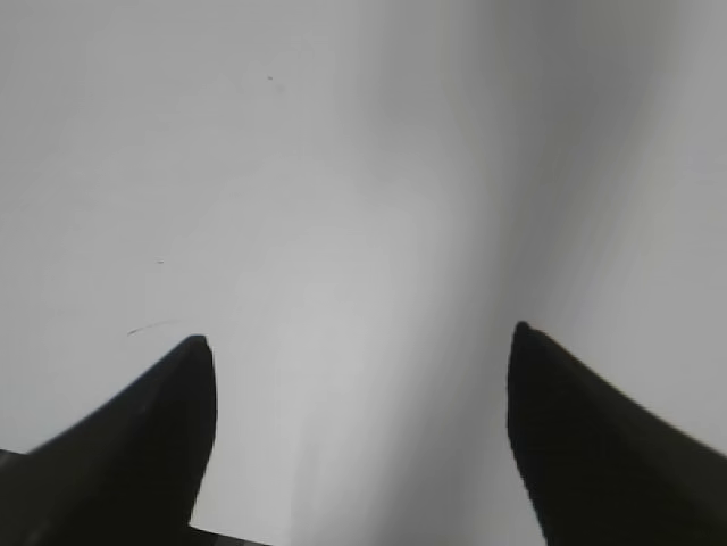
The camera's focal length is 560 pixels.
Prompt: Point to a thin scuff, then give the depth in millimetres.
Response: (134, 331), 326 mm

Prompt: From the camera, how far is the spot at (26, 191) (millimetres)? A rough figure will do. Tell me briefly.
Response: 312 mm, roughly.

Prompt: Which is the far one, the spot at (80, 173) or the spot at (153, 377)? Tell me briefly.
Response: I'd go with the spot at (80, 173).

